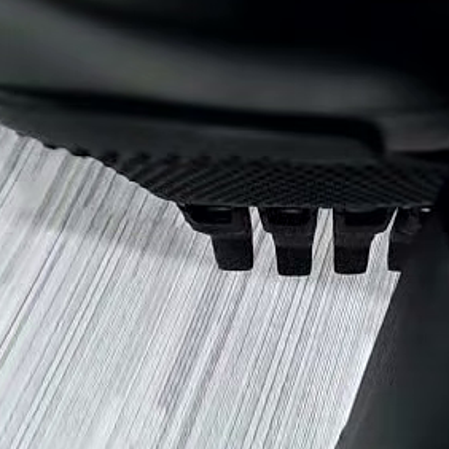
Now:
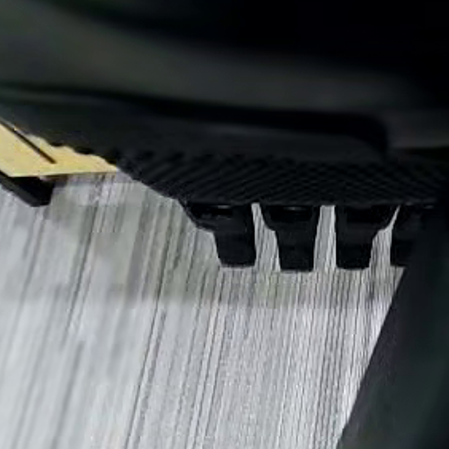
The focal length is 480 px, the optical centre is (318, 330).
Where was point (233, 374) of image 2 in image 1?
[111, 306]
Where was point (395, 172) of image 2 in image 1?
on the gripper
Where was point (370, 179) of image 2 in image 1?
on the gripper
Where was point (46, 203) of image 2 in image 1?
out of view
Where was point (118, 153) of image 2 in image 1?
on the gripper
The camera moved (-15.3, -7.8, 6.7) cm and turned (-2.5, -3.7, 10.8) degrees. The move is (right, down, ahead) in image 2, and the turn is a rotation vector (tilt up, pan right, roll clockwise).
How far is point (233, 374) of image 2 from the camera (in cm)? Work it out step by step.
Match in image 1: (111, 306)
Lens distortion: small
With the camera's turn undone = (111, 306) rotated by (2.5, 3.7, -10.8) degrees = (144, 321)
Shift in x = 144 − 233 = -89 px
Pixels from centre = 144 − 318 = -174 px
Depth = (focal length × move right − pixels from centre × move ahead) ÷ shift = (480 × (-15.3) − (-174) × 6.7) ÷ (-89) = (-7344 − (-1165.8)) ÷ (-89) = -6178.2 ÷ (-89) = 69.4 cm
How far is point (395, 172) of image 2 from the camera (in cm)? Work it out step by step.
Match in image 1: it moves with the camera, so can't triangulate
Estimated depth ≈ 6.6 cm
